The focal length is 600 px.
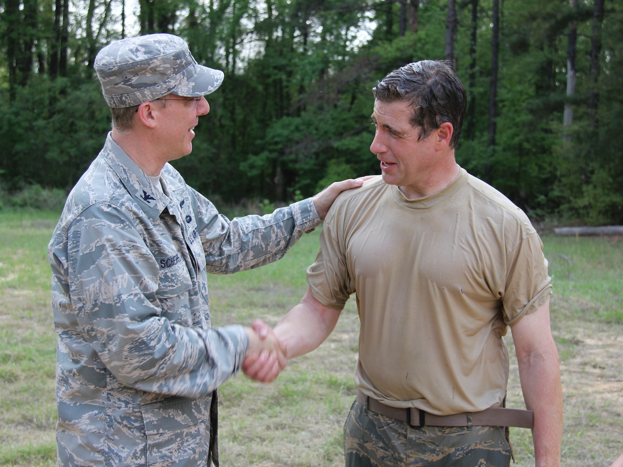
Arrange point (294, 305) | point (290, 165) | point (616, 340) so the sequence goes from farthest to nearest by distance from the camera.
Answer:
1. point (290, 165)
2. point (294, 305)
3. point (616, 340)

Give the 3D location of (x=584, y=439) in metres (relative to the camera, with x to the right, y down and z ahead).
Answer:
(2.10, 1.59, 4.58)

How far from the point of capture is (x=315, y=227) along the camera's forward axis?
325 cm

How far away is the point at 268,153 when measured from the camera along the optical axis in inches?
1209

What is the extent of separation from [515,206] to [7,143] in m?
31.2

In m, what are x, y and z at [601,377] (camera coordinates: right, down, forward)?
(2.86, 1.42, 5.87)

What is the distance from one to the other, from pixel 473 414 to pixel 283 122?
93.5ft

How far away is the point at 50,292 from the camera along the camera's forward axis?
9.06 m

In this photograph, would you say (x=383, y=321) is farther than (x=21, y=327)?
No

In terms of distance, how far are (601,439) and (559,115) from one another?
24597 millimetres

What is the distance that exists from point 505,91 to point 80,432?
29.9m

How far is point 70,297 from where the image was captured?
206 cm

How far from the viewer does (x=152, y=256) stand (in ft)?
6.94

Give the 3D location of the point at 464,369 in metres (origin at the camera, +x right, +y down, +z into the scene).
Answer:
(0.59, 0.53, 2.30)

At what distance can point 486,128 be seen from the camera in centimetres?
3194

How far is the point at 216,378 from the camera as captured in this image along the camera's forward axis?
2183 millimetres

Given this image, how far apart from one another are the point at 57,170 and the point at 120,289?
29.3 m

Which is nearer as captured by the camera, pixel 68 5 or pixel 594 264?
pixel 594 264

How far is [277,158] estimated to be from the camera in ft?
105

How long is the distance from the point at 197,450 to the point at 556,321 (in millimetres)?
6495

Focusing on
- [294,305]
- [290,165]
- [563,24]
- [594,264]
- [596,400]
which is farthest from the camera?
[290,165]

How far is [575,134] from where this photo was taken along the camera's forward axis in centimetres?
2084

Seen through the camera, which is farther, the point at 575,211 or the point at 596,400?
the point at 575,211
